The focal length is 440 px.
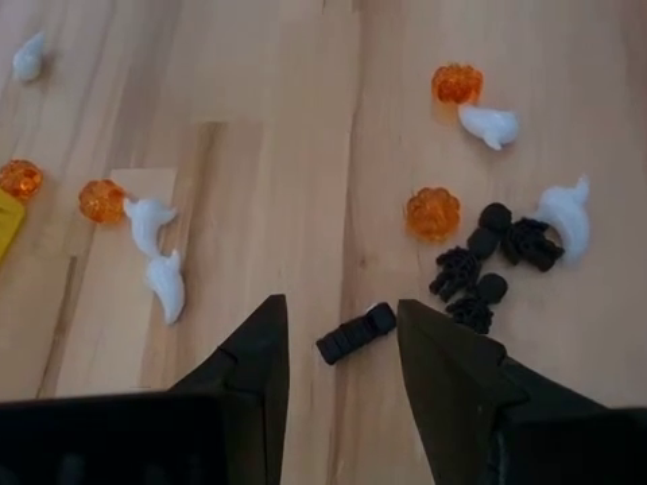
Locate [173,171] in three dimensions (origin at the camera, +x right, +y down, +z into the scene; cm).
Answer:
(-8.0, -3.7, 23.2)

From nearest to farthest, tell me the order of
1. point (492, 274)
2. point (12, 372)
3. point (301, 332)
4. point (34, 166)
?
point (492, 274)
point (301, 332)
point (12, 372)
point (34, 166)

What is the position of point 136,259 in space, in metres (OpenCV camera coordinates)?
(-0.094, 0.009, 0.221)

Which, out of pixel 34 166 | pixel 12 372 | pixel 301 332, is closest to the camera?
pixel 301 332

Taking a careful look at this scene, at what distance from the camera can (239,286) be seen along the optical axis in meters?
0.205

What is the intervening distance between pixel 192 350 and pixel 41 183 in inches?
5.51

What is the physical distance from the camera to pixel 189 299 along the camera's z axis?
20.8cm

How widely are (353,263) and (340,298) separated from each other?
1.7cm

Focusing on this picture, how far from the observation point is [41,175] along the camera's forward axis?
0.817 feet

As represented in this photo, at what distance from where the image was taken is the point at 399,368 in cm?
17.9

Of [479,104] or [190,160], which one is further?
[190,160]

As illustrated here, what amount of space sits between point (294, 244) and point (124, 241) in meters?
0.091

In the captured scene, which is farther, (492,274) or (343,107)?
(343,107)

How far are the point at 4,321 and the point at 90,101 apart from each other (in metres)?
0.133

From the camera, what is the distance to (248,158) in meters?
0.225

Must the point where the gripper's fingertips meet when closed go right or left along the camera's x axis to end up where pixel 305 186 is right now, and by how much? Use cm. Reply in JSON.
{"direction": "left", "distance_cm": 2.0}

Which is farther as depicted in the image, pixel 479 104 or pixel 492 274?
pixel 479 104

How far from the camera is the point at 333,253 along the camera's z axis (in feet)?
0.656

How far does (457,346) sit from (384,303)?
102mm

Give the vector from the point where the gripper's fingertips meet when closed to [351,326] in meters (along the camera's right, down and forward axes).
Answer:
(0.000, 0.014, 0.068)

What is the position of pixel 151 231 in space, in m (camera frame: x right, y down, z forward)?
(-0.085, -0.006, 0.215)

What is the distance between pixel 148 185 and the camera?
23.3 centimetres

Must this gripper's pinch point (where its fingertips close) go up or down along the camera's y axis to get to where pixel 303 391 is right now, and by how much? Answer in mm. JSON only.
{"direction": "down", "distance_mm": 43}

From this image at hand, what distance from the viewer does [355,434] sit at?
0.175 m

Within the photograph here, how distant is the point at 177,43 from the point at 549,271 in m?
0.236

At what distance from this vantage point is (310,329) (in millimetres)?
192

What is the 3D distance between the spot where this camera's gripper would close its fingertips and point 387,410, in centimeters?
8.3
